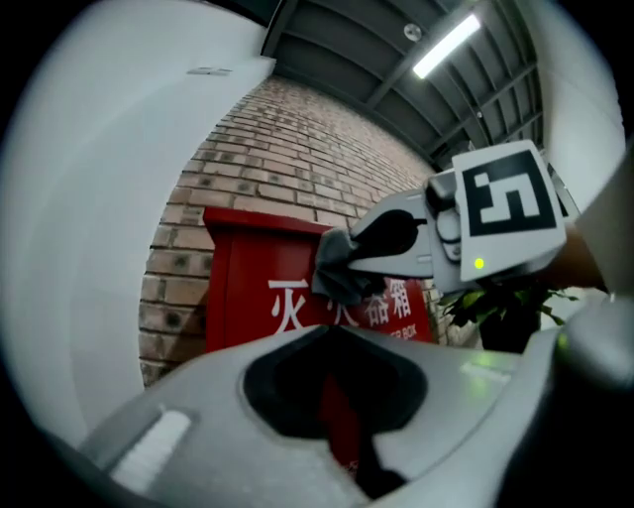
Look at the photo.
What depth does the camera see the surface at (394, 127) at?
Along the camera's viewing axis, the surface at (394, 127) is 159.2 cm out.
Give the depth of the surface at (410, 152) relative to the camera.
From where the picture was taken, the surface at (410, 152) is about 166.7 cm away.
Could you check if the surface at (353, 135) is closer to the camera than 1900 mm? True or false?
true
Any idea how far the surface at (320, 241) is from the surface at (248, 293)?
Straight-line distance, the surface at (320, 241) to the surface at (248, 293): 9.4 cm.
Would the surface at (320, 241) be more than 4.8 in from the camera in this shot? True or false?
true
